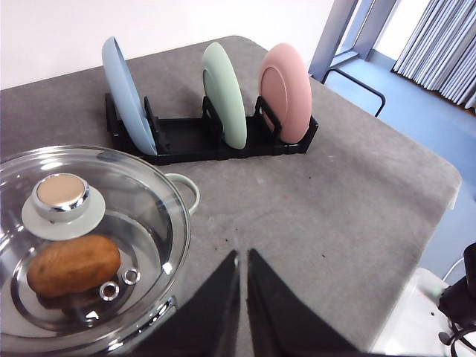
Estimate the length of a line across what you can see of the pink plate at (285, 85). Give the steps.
Physical size ~ 17.5 cm
Edges: (268, 51), (306, 131)
Apparent size = sqrt((306 - 268)**2 + (131 - 51)**2) = 89 px
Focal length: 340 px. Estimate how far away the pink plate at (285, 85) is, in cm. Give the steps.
Distance from the camera = focal length * physical size / apparent size = 340 * 17.5 / 89 = 66.9 cm
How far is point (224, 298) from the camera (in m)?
0.09
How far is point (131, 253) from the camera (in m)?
0.46
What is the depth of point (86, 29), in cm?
74.8
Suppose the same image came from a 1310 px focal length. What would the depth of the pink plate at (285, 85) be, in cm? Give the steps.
Distance from the camera = focal length * physical size / apparent size = 1310 * 17.5 / 89 = 257.6 cm
